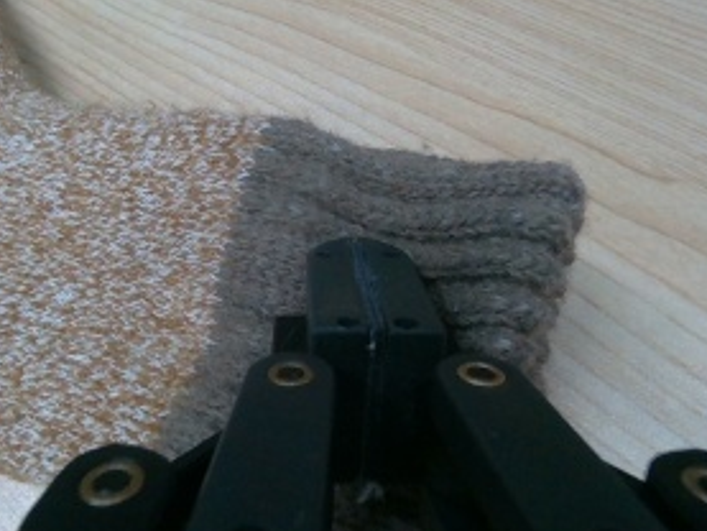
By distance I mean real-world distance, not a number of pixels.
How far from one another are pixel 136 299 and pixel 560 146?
0.387 feet

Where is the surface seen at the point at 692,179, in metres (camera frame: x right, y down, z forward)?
(0.087, -0.022, 0.152)

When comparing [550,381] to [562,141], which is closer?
[550,381]

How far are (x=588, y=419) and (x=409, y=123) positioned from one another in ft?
0.293

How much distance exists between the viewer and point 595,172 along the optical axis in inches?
6.04

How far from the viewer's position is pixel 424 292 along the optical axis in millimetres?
86

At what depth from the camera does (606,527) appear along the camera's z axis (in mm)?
50

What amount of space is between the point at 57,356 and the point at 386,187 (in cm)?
7.3

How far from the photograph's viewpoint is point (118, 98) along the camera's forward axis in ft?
0.546

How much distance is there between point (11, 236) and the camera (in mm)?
124

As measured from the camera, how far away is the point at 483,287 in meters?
0.094

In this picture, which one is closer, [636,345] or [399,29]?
[636,345]

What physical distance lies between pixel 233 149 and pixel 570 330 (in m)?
0.088

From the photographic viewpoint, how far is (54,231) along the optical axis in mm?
123

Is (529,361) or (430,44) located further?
(430,44)

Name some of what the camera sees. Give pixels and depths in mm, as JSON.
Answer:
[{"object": "ribbed grey-brown cuff", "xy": [470, 213], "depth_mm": 98}]

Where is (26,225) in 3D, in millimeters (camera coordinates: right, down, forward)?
(-78, -9, 125)

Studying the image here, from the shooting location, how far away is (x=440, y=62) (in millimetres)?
172
